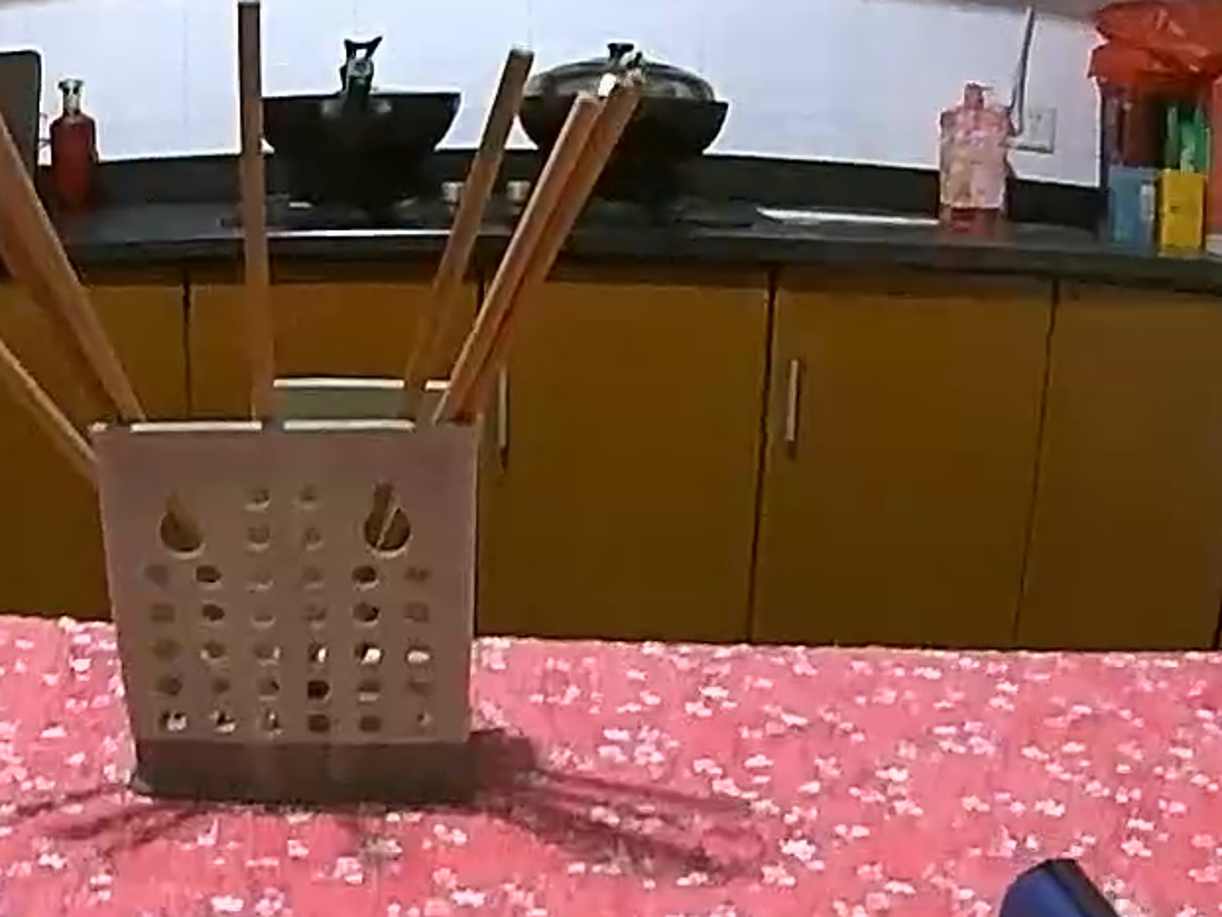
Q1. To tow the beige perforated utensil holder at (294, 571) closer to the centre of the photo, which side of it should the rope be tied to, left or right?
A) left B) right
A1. B

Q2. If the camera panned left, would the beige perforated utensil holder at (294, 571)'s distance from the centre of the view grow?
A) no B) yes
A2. A

